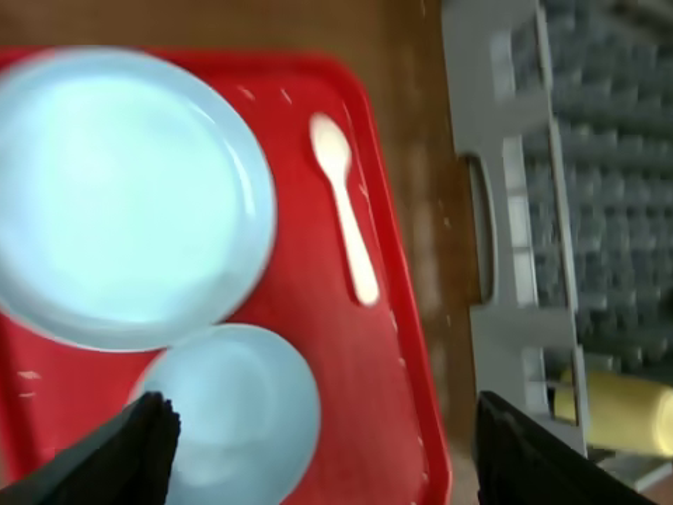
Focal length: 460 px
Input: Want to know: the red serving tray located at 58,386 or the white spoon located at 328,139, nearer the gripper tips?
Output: The red serving tray.
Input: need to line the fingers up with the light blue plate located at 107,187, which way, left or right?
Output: Left.
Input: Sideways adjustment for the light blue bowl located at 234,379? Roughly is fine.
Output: Left by 6 centimetres.
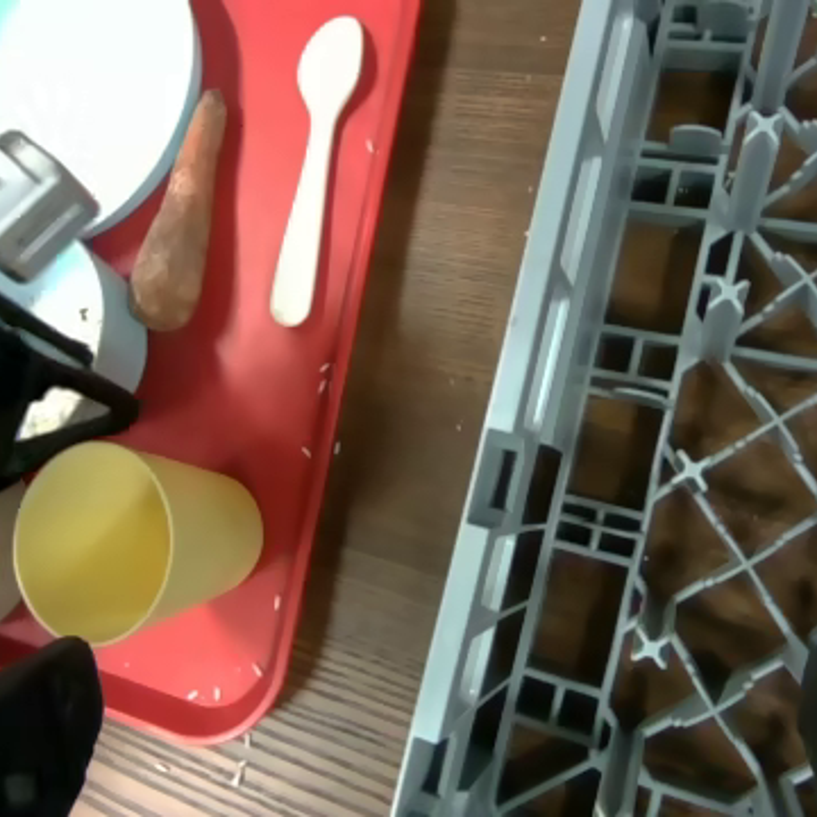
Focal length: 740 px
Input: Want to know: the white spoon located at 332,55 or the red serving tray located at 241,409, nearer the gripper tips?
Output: The red serving tray.
